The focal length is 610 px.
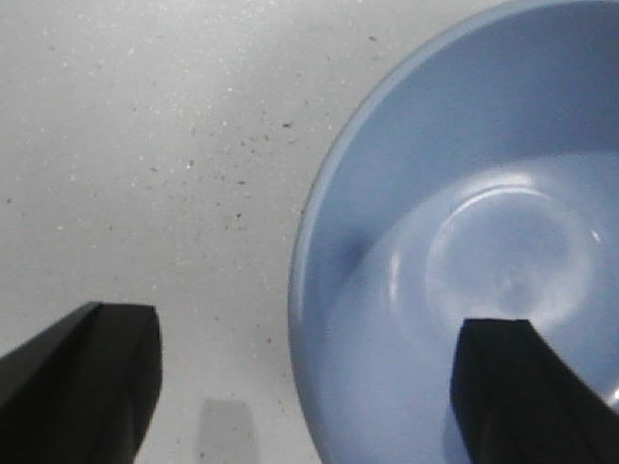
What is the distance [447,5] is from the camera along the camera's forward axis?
183mm

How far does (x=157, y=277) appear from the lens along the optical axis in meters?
0.18

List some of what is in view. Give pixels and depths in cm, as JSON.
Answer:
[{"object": "blue bowl", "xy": [515, 192], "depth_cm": 18.4}]

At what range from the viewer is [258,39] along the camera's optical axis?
0.596 ft

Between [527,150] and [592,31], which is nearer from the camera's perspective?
[592,31]

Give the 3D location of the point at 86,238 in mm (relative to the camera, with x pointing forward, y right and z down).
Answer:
(180, -65, 2)

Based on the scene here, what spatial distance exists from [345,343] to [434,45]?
0.08 meters

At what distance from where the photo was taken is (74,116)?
0.590 ft

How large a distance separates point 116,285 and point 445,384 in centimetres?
10.1

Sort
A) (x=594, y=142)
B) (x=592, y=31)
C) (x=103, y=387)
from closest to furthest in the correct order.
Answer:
(x=103, y=387) < (x=592, y=31) < (x=594, y=142)

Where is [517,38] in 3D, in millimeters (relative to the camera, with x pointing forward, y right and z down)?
(135, 46, -43)

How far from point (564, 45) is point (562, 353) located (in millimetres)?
92

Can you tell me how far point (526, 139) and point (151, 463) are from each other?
0.14 m

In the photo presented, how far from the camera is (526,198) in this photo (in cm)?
18.4

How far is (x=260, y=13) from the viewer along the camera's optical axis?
0.18 m

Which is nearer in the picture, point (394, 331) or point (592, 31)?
point (592, 31)

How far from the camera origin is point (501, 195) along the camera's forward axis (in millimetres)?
184

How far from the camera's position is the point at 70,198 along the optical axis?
7.07 inches
